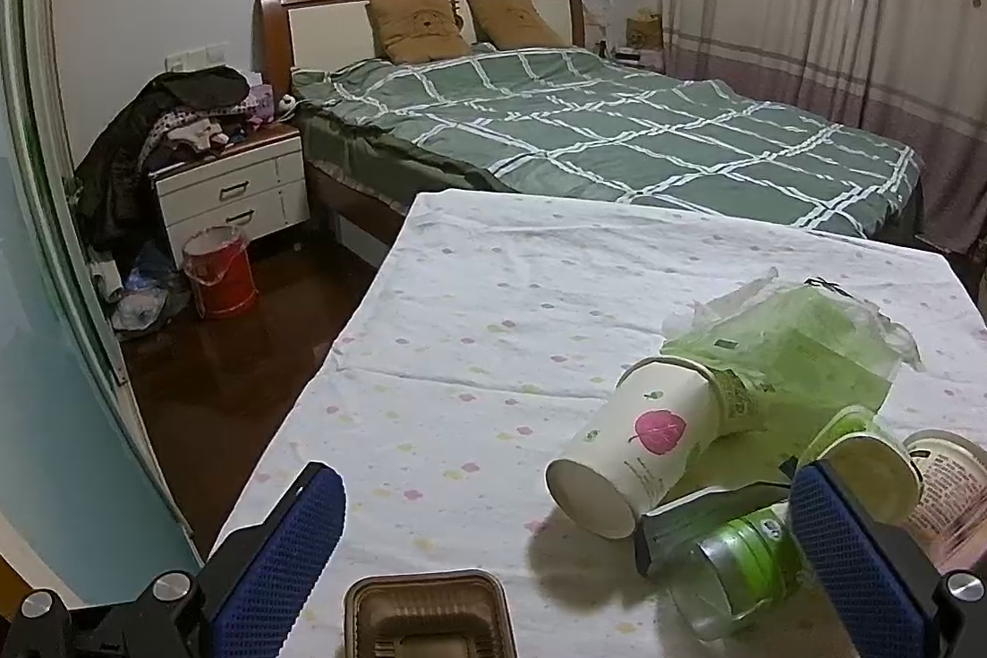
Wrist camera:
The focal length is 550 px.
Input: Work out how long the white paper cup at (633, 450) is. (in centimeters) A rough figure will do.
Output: 10 cm, roughly.
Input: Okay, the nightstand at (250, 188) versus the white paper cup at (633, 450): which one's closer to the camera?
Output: The white paper cup is closest.
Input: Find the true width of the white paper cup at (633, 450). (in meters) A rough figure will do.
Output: 0.05 m, roughly.
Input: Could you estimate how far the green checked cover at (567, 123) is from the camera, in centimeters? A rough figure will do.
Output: About 165 cm.
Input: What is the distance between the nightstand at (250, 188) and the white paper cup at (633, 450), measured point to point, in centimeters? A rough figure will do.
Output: Just about 192 cm.
